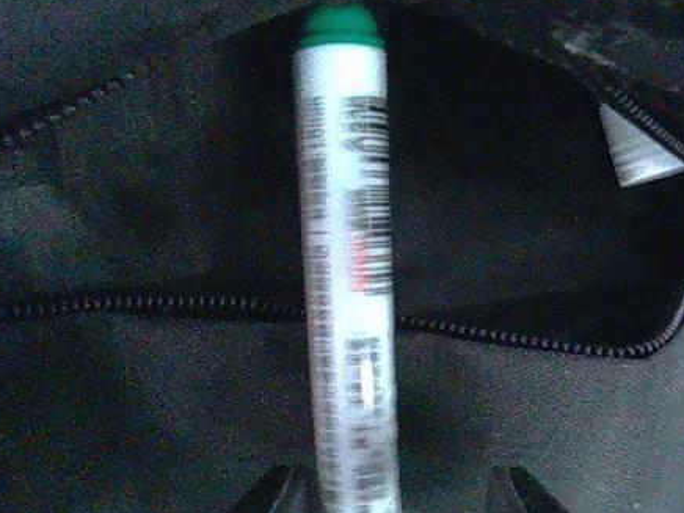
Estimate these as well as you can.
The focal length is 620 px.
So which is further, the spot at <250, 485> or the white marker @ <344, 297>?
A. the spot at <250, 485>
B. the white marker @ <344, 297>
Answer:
A
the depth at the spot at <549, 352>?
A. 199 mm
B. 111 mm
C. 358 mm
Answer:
B
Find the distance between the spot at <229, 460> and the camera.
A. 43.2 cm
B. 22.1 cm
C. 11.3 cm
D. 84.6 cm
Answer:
C
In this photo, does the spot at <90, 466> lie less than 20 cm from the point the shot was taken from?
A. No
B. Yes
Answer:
B
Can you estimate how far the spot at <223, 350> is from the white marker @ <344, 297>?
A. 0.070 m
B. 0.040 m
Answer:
B
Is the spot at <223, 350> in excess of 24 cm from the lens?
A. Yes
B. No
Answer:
B
